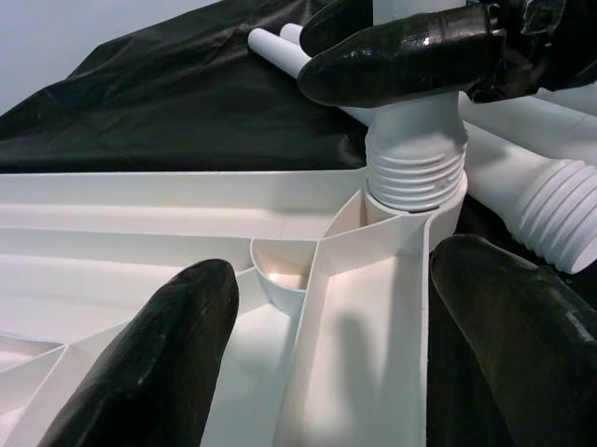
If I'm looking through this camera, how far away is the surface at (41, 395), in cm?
~16.7cm
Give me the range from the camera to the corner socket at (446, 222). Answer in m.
~0.191m
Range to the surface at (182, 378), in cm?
~6.6cm
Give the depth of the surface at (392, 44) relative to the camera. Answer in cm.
~12.1cm
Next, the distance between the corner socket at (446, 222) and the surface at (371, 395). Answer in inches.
~3.6in
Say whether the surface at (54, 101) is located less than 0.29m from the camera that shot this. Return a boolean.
false
